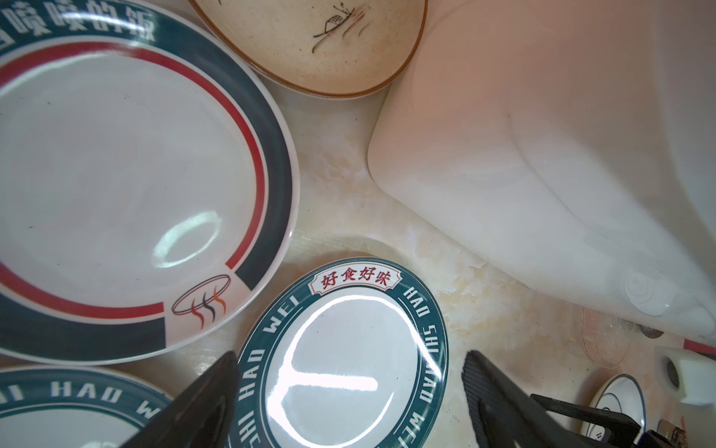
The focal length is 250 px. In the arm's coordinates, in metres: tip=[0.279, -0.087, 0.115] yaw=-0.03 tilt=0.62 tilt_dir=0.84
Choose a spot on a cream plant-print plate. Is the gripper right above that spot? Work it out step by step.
Cream plant-print plate: pixel (332, 49)
Where the gripper would land: (300, 295)
Error right in the image ≈ 0.026 m
Error up in the image ≈ 0.170 m
Image right, in the arm's axes = (cos(yaw), sin(yaw)) = (cos(-0.03), sin(-0.03)) = (1.000, -0.030)
Image up, in the arm's axes = (-sin(yaw), cos(yaw)) = (0.030, 1.000)
Move = error right × image right + error up × image up = 0.026 × (1.000, -0.030) + 0.170 × (0.030, 1.000) = (0.031, 0.169) m
New position = tip + move = (0.279, -0.087) + (0.031, 0.169) = (0.310, 0.082) m
Length of the move = √(0.031² + 0.169²) = 0.172 m
Lined up (within 0.02 m)? 0.172 ≥ 0.02, so no
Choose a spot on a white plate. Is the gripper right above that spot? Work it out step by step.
White plate: pixel (63, 406)
Where the gripper would land: (300, 295)
Error right in the image ≈ -0.125 m
Error up in the image ≈ -0.042 m
Image right, in the arm's axes = (cos(yaw), sin(yaw)) = (cos(-0.03), sin(-0.03)) = (1.000, -0.030)
Image up, in the arm's axes = (-sin(yaw), cos(yaw)) = (0.030, 1.000)
Move = error right × image right + error up × image up = -0.125 × (1.000, -0.030) + (-0.042) × (0.030, 1.000) = (-0.126, -0.038) m
New position = tip + move = (0.279, -0.087) + (-0.126, -0.038) = (0.153, -0.125) m
Length of the move = √((-0.126)² + (-0.038)²) = 0.132 m
Lined up (within 0.02 m)? 0.132 ≥ 0.02, so no
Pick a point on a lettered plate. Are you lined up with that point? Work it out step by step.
Lettered plate: pixel (344, 357)
Where the gripper would land: (300, 295)
Error right in the image ≈ 0.038 m
Error up in the image ≈ -0.055 m
Image right, in the arm's axes = (cos(yaw), sin(yaw)) = (cos(-0.03), sin(-0.03)) = (1.000, -0.030)
Image up, in the arm's axes = (-sin(yaw), cos(yaw)) = (0.030, 1.000)
Move = error right × image right + error up × image up = 0.038 × (1.000, -0.030) + (-0.055) × (0.030, 1.000) = (0.036, -0.056) m
New position = tip + move = (0.279, -0.087) + (0.036, -0.056) = (0.315, -0.143) m
Length of the move = √(0.036² + (-0.056)²) = 0.067 m
Lined up (within 0.02 m)? 0.067 ≥ 0.02, so no
